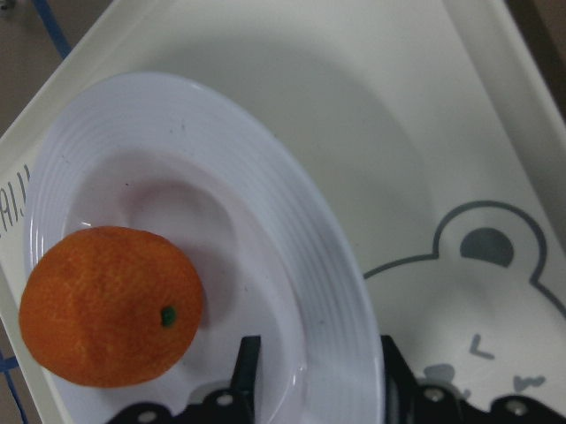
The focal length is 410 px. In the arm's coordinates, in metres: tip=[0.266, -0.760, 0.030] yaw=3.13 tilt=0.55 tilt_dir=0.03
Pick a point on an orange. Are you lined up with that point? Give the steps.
Orange: pixel (110, 309)
Going straight down, the gripper lands at: (316, 362)
Gap right in the picture ≈ -0.068 m
Gap up in the picture ≈ 0.022 m
Picture right, in the arm's axes = (cos(yaw), sin(yaw)) = (cos(3.13), sin(3.13)) = (-1.000, 0.012)
Picture up, in the arm's axes = (-sin(yaw), cos(yaw)) = (-0.012, -1.000)
Move = gap right · picture right + gap up · picture up = -0.068 · (-1.000, 0.012) + 0.022 · (-0.012, -1.000) = (0.068, -0.023) m
New position = tip + move = (0.266, -0.760) + (0.068, -0.023) = (0.334, -0.783) m
Distance to move = √(0.068² + (-0.023)²) = 0.072 m
Lined up (within 0.02 m)? 0.072 ≥ 0.02, so no
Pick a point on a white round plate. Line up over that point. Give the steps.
White round plate: pixel (150, 152)
Going straight down, the gripper lands at: (316, 362)
Gap right in the picture ≈ -0.070 m
Gap up in the picture ≈ 0.083 m
Picture right, in the arm's axes = (cos(yaw), sin(yaw)) = (cos(3.13), sin(3.13)) = (-1.000, 0.012)
Picture up, in the arm's axes = (-sin(yaw), cos(yaw)) = (-0.012, -1.000)
Move = gap right · picture right + gap up · picture up = -0.070 · (-1.000, 0.012) + 0.083 · (-0.012, -1.000) = (0.069, -0.084) m
New position = tip + move = (0.266, -0.760) + (0.069, -0.084) = (0.335, -0.844) m
Distance to move = √(0.069² + (-0.084)²) = 0.109 m
Lined up to begin with (within 0.02 m)? 0.109 ≥ 0.02, so no
